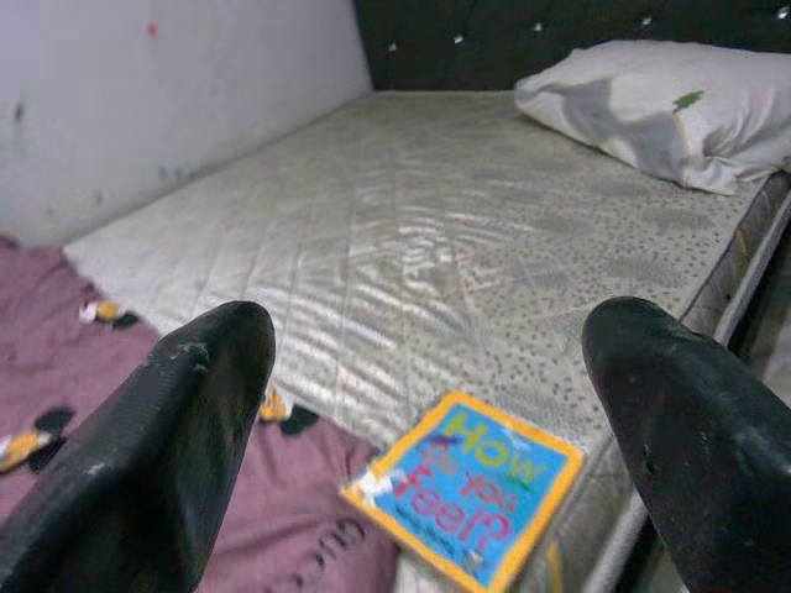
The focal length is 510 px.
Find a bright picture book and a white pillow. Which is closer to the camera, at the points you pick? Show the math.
Bright picture book: pixel (469, 486), depth: about 46.5 cm
White pillow: pixel (655, 104), depth: about 88.6 cm
Compare the depths: 46.5 < 88.6
Closer: bright picture book
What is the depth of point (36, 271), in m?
1.013
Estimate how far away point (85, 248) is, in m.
1.185
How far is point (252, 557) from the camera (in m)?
0.417
